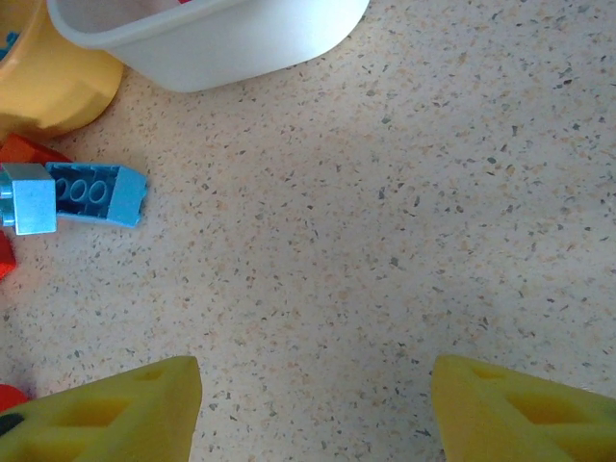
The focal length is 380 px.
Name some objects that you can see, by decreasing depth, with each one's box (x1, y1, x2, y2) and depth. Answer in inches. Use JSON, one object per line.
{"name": "red toy brick", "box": [0, 232, 16, 280], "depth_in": 9.6}
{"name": "red toy brick", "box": [0, 134, 72, 167], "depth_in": 8.9}
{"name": "blue toy brick", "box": [45, 163, 146, 227], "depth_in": 8.4}
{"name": "yellow plastic bowl", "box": [0, 0, 123, 141], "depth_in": 8.3}
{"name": "blue toy brick", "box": [0, 163, 57, 235], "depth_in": 7.8}
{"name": "white plastic container", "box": [47, 0, 369, 91], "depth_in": 6.7}

